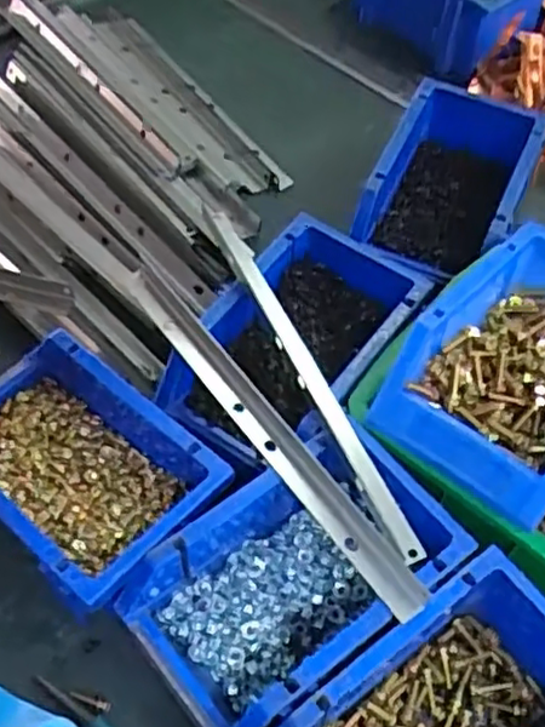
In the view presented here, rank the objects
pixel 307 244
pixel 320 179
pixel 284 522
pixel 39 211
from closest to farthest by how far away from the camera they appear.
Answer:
pixel 284 522 < pixel 307 244 < pixel 39 211 < pixel 320 179

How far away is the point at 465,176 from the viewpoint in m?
0.606

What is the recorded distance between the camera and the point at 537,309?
457 millimetres

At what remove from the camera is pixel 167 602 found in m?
0.403

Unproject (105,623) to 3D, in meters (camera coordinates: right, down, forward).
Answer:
(-0.092, 0.143, 0.413)

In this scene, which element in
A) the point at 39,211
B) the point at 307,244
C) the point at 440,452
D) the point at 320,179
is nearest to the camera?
the point at 440,452

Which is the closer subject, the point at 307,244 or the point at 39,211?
the point at 307,244

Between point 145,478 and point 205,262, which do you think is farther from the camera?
point 205,262

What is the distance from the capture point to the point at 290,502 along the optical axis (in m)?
0.438

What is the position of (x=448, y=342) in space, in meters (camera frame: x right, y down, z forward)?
(0.096, -0.011, 0.420)

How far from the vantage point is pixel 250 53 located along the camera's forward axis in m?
0.788

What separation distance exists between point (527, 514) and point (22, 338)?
349mm

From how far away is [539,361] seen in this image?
0.417 meters

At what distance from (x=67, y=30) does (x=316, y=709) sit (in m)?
0.611

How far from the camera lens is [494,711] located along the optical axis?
39.3 centimetres

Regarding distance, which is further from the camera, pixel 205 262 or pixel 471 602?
pixel 205 262

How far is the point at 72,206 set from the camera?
1.907 ft

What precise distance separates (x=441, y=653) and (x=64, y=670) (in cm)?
20.4

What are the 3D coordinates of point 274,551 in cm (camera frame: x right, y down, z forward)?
(0.1, 10.7, 42.9)

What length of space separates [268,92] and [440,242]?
0.335 metres

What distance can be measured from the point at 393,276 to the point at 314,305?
0.053m

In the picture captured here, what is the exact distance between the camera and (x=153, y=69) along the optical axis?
2.351 feet

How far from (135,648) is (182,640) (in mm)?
30
